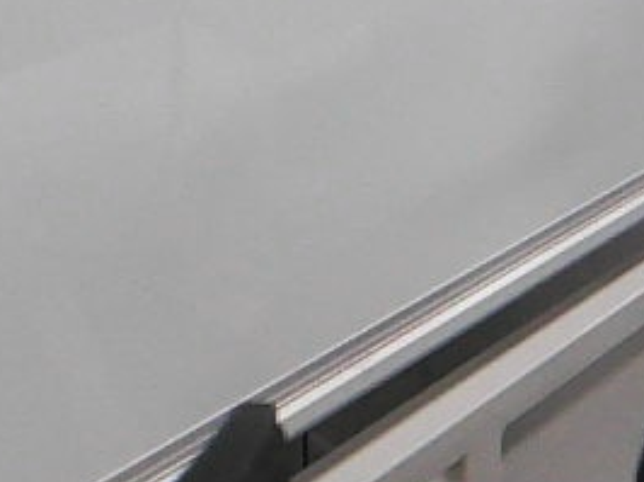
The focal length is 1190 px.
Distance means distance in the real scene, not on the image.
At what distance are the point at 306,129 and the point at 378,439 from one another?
0.133 m

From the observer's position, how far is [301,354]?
34.9 cm

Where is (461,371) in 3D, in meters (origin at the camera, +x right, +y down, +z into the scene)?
(0.050, 0.047, 0.429)

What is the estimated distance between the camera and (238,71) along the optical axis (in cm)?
29.0

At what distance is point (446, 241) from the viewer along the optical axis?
377 millimetres

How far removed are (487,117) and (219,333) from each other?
10.9 cm

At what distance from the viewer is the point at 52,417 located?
0.294 meters

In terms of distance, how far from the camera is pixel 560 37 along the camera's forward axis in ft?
1.238

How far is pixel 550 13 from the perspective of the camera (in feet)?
1.209

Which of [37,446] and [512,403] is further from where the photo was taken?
[512,403]

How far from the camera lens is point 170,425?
12.72 inches

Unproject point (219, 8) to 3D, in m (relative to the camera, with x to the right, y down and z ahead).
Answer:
(-0.024, -0.054, 0.278)

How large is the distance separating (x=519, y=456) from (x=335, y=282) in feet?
0.526

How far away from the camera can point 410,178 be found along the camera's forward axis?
0.352 meters

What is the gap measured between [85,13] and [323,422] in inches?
6.71

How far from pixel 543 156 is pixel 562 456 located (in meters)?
0.159

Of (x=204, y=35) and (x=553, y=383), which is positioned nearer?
(x=204, y=35)

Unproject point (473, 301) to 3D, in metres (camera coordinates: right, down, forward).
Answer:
(0.050, 0.020, 0.393)

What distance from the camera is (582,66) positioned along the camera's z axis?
15.48 inches

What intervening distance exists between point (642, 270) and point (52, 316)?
0.282 m
